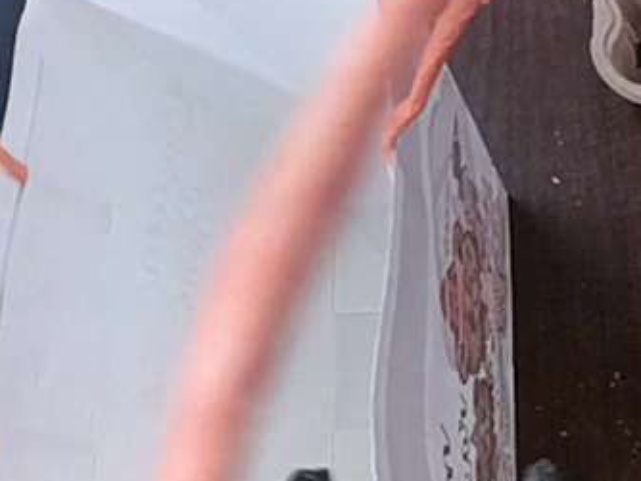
How far is point (x=528, y=66) from me, looking through this camera, in cm?
approximately 38.9 cm

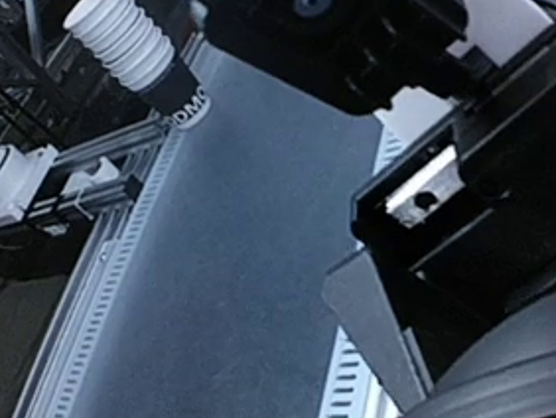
How far is point (x=466, y=188) from me, looking through this camera, in cm?
approximately 16.3 cm

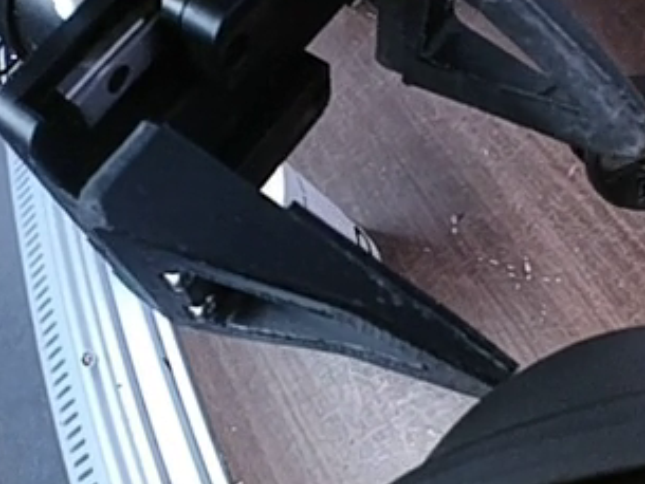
How far is point (x=263, y=258) from me, looking through this camera, in cm?
approximately 11.3 cm

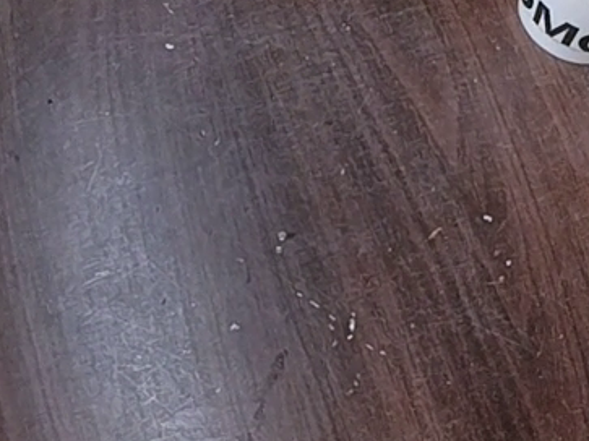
How far is point (x=240, y=133) from me, looking through this camera, in cm?
approximately 25.6 cm

